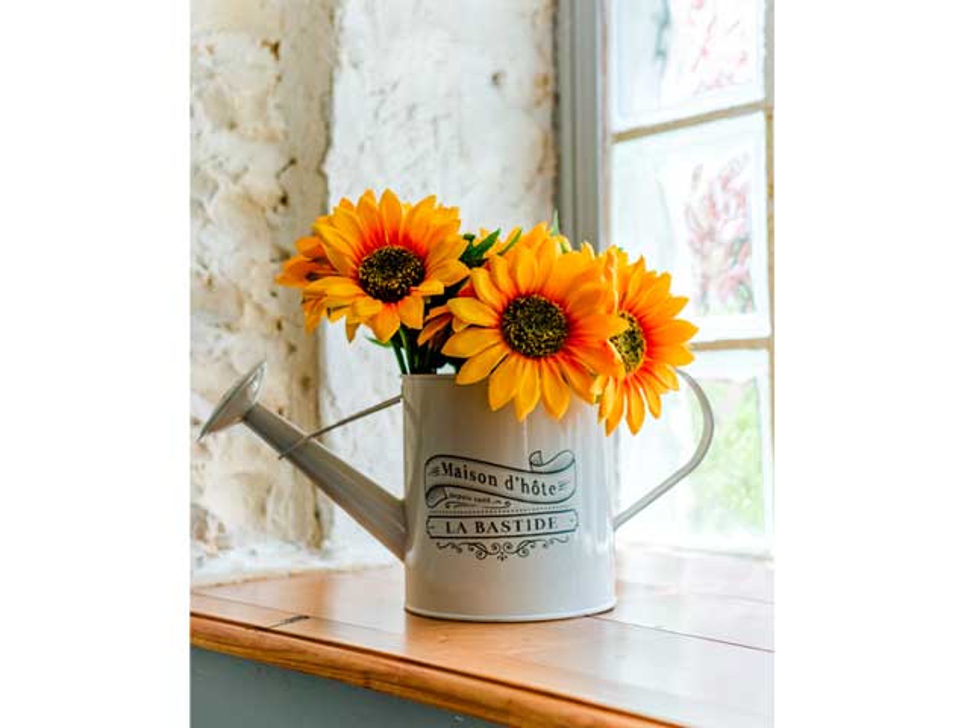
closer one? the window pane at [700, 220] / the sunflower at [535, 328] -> sunflower
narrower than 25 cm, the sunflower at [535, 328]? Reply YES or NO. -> YES
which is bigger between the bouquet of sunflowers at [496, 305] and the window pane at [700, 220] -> bouquet of sunflowers
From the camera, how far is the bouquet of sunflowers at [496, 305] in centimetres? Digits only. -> 105.5
